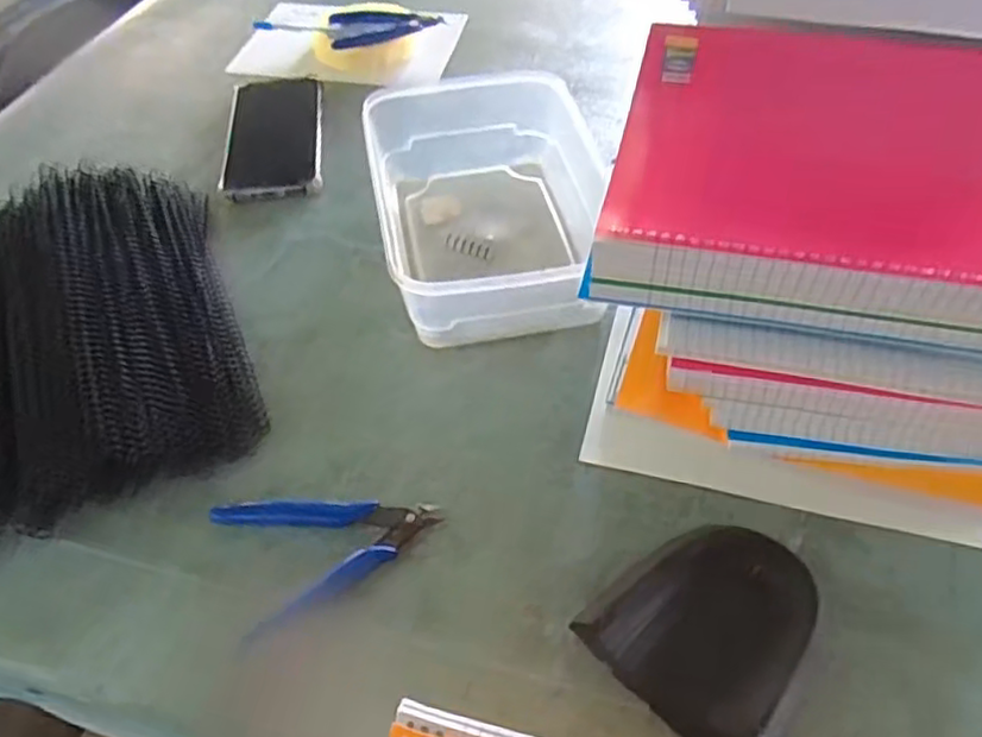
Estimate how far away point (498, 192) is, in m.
0.517
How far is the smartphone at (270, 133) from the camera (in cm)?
66.8
